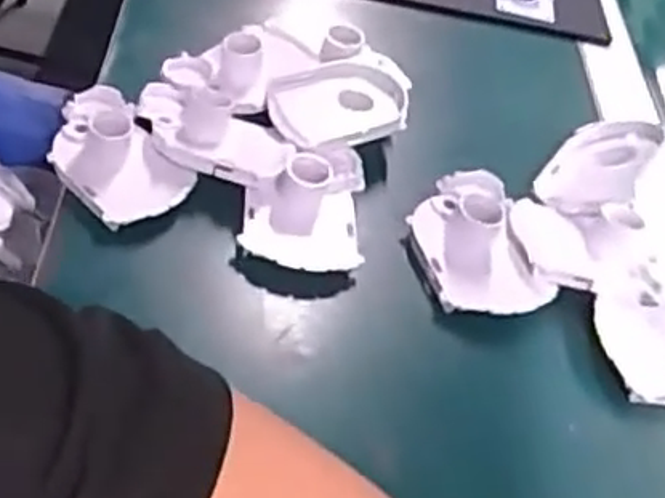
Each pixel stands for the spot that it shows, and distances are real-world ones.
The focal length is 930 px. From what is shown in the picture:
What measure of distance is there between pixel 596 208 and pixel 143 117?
273mm

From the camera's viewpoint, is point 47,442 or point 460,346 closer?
point 47,442

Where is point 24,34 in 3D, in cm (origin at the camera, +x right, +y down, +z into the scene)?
(-63.9, -44.9, 184.6)

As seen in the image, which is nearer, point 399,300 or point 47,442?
point 47,442

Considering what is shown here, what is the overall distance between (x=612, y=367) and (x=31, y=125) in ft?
1.669

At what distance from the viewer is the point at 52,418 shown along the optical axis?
0.242 meters

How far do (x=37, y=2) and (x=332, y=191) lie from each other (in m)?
1.413

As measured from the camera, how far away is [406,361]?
554mm

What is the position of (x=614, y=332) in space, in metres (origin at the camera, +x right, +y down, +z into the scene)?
(0.146, 0.043, 0.561)

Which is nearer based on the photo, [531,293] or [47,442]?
[47,442]

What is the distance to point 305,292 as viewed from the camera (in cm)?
53.9

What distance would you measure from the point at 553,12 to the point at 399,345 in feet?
1.139

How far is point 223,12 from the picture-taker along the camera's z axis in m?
0.677

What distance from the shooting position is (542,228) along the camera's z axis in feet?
1.948

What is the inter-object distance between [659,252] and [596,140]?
0.322 feet

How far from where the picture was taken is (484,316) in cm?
54.8

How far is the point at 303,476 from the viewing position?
28.9cm

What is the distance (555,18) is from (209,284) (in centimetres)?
37.1

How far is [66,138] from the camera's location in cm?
54.3

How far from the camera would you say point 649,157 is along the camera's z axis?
0.618m

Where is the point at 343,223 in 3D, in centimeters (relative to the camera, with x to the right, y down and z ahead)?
(0.4, -1.6, 55.6)
